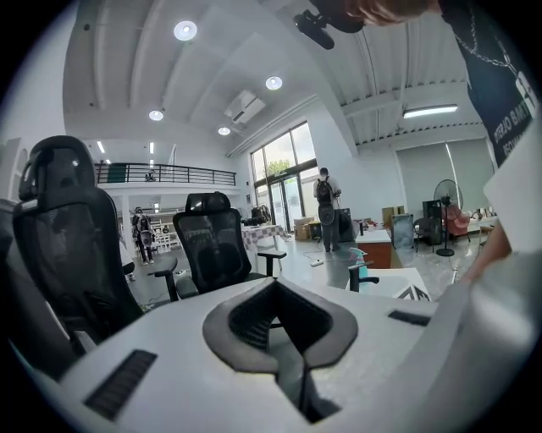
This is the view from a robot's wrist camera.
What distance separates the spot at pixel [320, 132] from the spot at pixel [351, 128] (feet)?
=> Approximately 6.1 feet.
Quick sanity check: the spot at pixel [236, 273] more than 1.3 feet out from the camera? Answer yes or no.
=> yes
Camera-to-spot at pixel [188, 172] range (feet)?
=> Estimated at 16.9 feet.
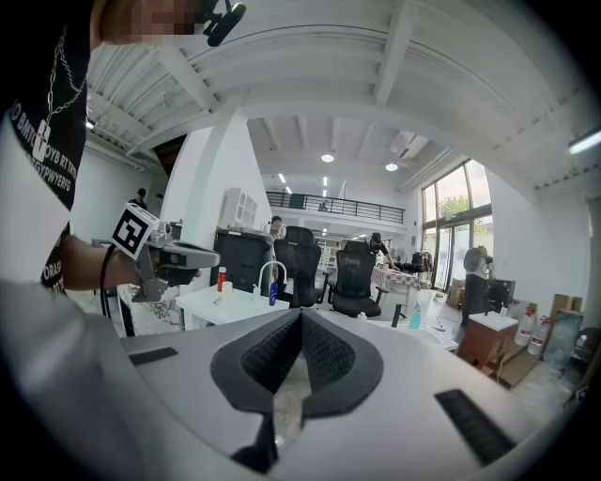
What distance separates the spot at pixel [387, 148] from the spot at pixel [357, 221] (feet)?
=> Approximately 12.2 feet.
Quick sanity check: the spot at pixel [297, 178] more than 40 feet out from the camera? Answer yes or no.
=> no
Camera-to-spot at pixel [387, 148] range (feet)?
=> Estimated at 17.0 feet.
